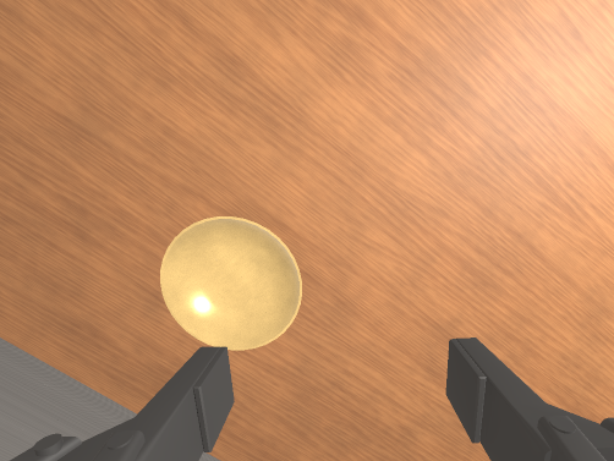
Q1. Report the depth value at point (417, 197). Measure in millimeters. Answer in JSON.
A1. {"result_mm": 396}

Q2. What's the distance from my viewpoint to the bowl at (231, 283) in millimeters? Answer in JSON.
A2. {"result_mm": 431}

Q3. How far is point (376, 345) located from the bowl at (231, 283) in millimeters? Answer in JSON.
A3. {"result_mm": 222}

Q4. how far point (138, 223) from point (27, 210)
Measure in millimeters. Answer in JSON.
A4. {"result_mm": 140}

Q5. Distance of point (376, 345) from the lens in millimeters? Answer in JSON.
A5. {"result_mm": 429}

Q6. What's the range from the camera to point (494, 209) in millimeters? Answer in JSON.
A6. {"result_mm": 388}

